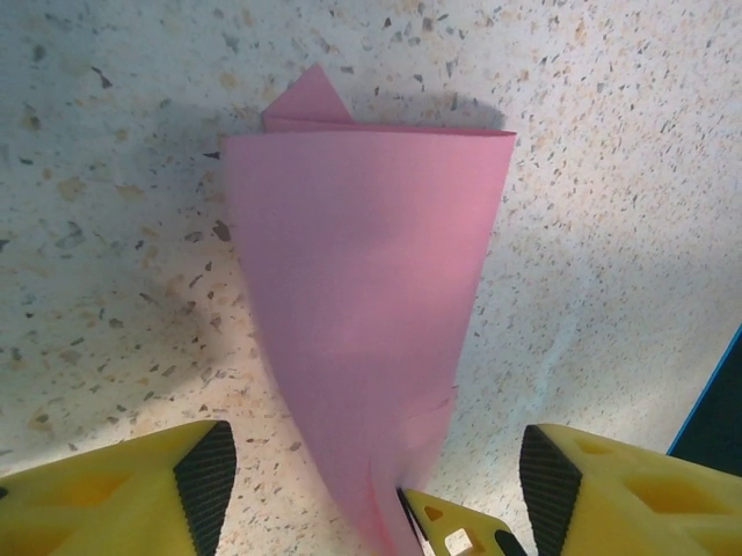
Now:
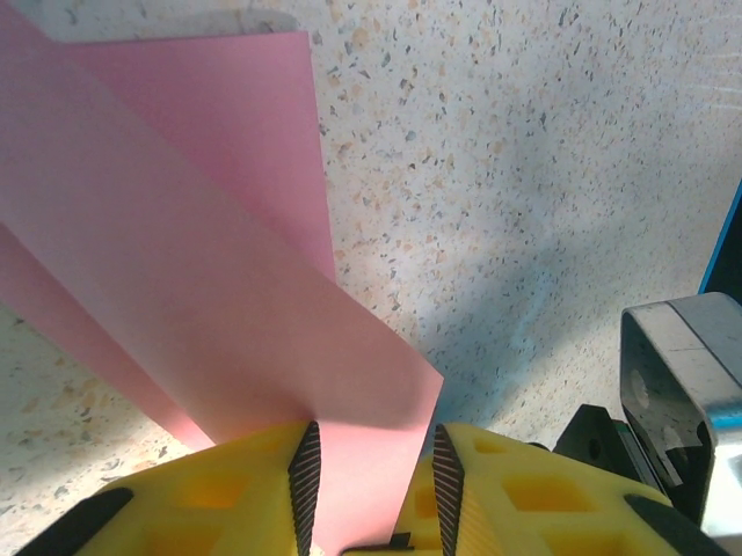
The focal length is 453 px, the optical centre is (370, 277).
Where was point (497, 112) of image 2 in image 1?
[606, 193]
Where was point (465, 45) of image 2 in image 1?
[598, 146]
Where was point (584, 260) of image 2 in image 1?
[639, 311]
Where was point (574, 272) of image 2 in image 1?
[629, 320]
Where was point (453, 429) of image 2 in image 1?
on the gripper
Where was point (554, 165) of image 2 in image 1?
[634, 233]
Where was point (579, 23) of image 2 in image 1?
[674, 131]
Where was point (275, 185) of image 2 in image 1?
[473, 234]
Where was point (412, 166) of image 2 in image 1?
[546, 227]
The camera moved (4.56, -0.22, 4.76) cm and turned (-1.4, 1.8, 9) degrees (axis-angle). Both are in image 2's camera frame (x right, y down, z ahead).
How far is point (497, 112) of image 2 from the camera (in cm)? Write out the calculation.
Match in image 1: (606, 193)
Lens distortion: small
With the camera's turn undone = (606, 193) rotated by (1.4, -1.8, -9) degrees = (573, 148)
Shift in x = 573 - 497 = 76 px
Pixels from centre = 573 - 370 = 203 px
Depth = (focal length * move right - pixels from centre * move ahead) / shift = (453 * 4.56 - 203 * 4.76) / 76 = (2065.68 - 966.28) / 76 = 1099.4 / 76 = 14.5 cm
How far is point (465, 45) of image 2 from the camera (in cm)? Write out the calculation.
Match in image 1: (598, 146)
Lens distortion: small
With the camera's turn undone = (598, 146) rotated by (1.4, -1.8, -9) degrees = (558, 103)
Shift in x = 558 - 465 = 93 px
Pixels from centre = 558 - 370 = 188 px
Depth = (focal length * move right - pixels from centre * move ahead) / shift = (453 * 4.56 - 188 * 4.76) / 93 = (2065.68 - 894.88) / 93 = 1170.8 / 93 = 12.6 cm
